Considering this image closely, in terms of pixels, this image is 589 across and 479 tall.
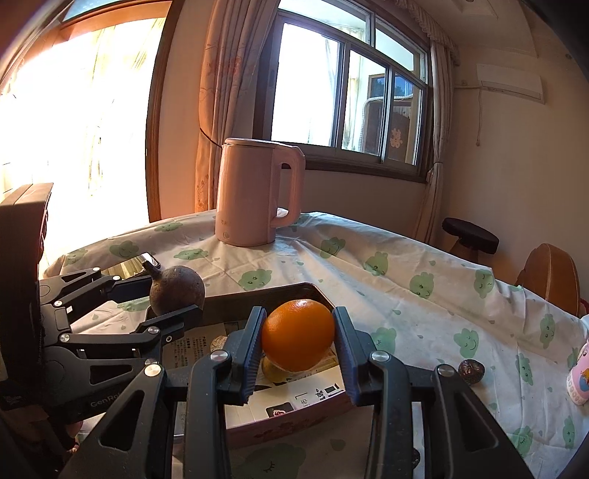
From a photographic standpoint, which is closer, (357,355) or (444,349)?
(357,355)

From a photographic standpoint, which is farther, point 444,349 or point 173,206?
point 173,206

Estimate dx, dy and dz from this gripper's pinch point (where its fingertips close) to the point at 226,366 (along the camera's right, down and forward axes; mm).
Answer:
(-26, 4, -58)

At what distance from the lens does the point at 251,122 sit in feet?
3.303

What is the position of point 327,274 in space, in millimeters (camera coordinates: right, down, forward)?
(51, 34, 375)

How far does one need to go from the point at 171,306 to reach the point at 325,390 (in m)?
0.156

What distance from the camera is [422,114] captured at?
1678 mm

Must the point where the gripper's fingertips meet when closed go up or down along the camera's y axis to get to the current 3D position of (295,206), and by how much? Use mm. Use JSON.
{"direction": "up", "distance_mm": 129}

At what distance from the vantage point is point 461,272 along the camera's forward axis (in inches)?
12.70

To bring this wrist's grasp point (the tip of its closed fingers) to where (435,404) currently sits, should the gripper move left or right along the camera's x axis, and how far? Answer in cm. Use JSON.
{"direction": "right", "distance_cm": 4.4}

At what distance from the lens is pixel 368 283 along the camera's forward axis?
0.365m

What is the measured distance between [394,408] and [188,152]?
1137mm

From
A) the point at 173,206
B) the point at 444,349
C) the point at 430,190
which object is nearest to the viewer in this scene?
the point at 444,349

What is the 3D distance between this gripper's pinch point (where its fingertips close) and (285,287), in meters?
0.138

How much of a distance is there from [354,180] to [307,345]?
61.83 inches

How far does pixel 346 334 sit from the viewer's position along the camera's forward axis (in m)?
0.091

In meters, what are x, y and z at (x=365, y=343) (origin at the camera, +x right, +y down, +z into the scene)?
(0.028, 0.037, 0.085)

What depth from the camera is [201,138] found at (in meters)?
0.875

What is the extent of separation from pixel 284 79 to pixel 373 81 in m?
0.837

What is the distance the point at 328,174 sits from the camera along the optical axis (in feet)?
4.518

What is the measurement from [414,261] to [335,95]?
1.402 metres

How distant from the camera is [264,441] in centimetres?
13.3

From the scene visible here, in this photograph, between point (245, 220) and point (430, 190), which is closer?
point (245, 220)

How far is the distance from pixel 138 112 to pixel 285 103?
826mm

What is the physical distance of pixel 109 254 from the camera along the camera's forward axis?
330 millimetres

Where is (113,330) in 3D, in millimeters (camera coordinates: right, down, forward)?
(-228, 95, 199)

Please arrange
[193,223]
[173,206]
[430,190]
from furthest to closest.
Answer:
[430,190]
[173,206]
[193,223]
